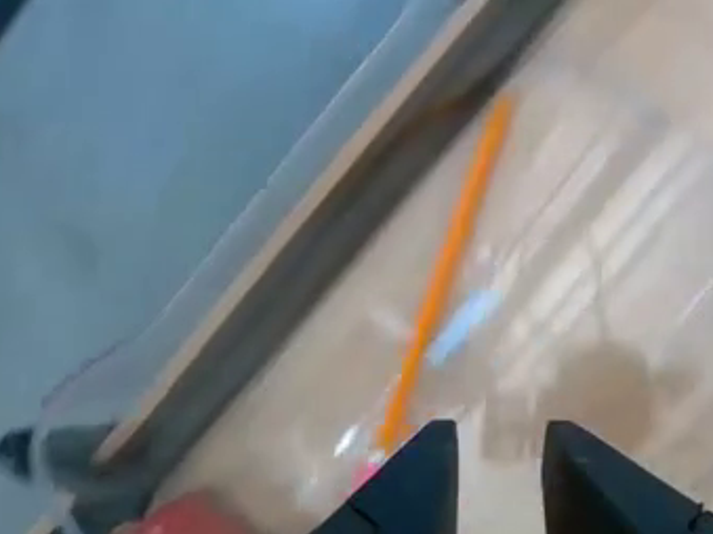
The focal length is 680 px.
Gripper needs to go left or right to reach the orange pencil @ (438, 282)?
From what I can see, left.
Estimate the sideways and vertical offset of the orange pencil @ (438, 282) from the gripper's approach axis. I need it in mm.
Move 12 mm to the left and 23 mm down.
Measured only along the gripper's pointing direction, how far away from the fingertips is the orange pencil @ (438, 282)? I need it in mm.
The orange pencil @ (438, 282): 189 mm.
